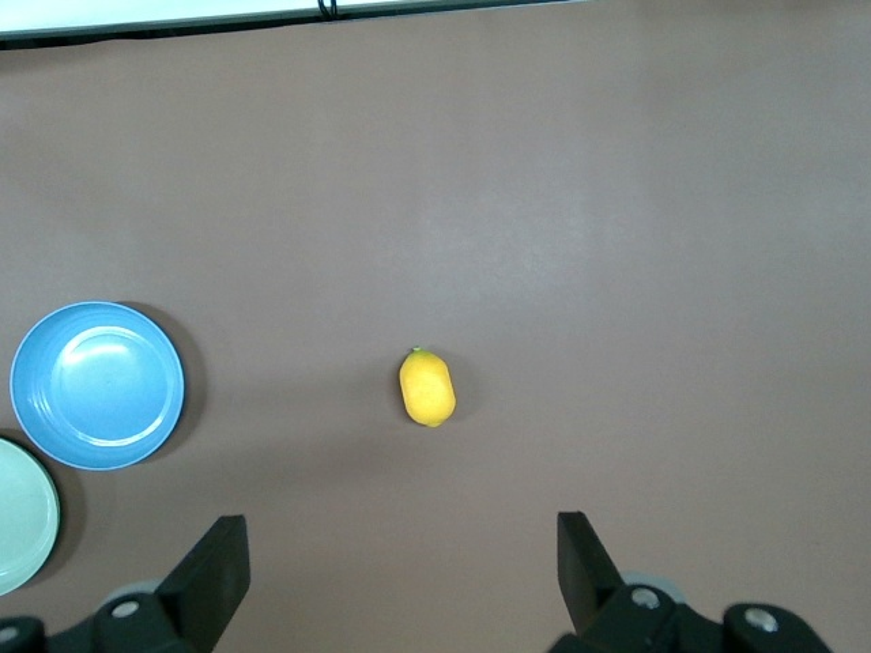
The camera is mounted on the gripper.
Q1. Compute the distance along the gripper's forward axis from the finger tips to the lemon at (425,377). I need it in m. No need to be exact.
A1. 0.41

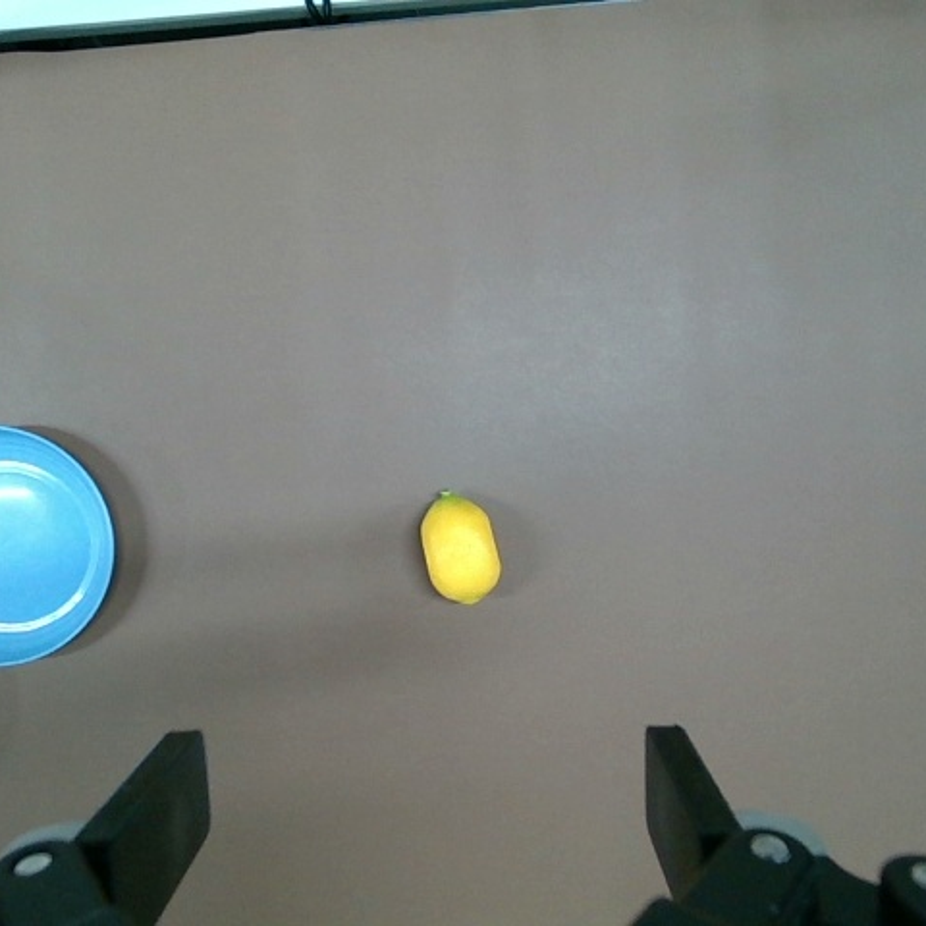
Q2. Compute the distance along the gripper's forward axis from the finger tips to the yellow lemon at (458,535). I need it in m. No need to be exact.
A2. 0.41

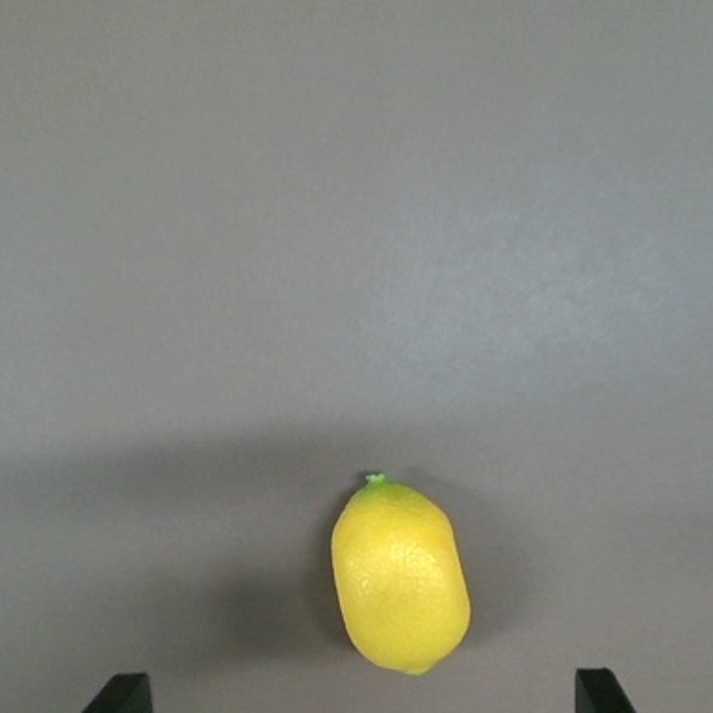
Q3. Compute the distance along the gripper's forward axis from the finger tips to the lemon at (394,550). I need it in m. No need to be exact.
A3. 0.14

